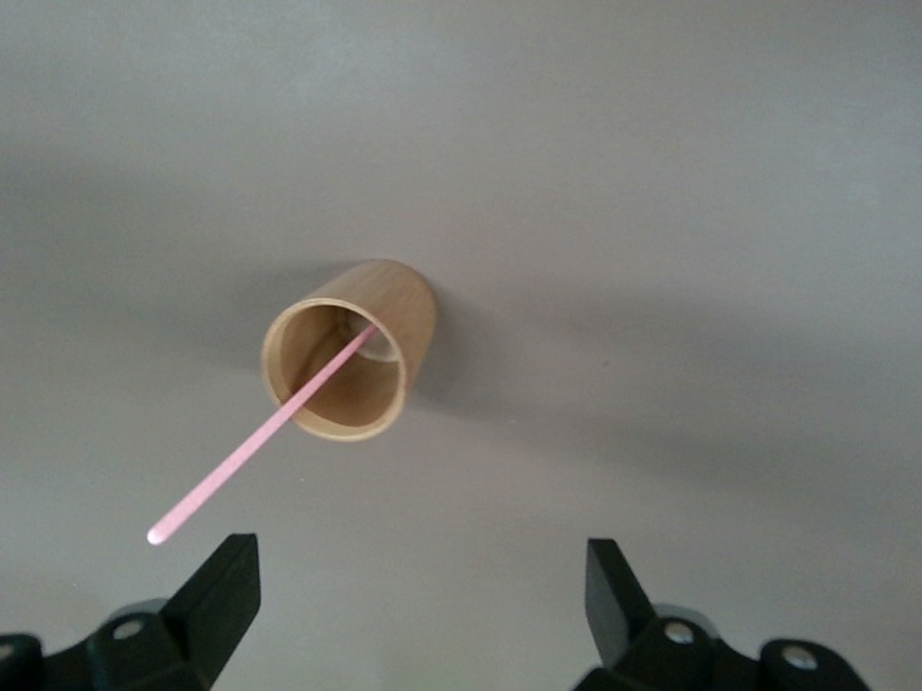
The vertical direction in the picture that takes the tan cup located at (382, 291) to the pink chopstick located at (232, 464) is down.
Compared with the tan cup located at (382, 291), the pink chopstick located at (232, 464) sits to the left in the photo.
